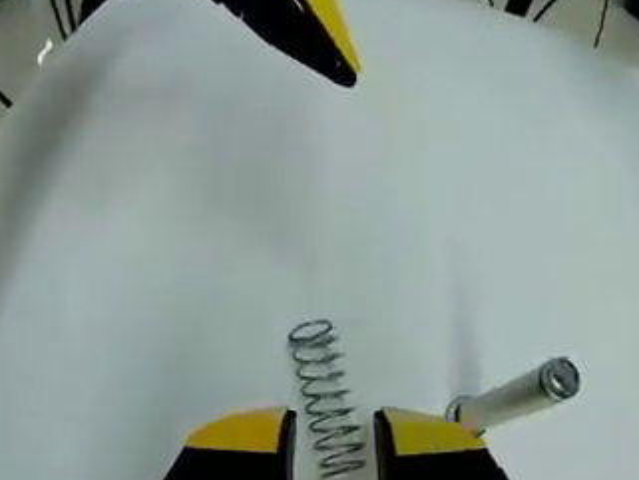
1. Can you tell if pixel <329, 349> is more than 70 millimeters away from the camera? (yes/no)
Yes
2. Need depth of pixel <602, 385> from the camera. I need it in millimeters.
140 millimeters
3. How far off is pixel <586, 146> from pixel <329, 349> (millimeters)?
227 millimeters
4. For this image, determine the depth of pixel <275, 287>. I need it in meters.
0.149 meters
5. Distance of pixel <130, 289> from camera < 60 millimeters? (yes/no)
No
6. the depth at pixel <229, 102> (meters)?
0.206 meters
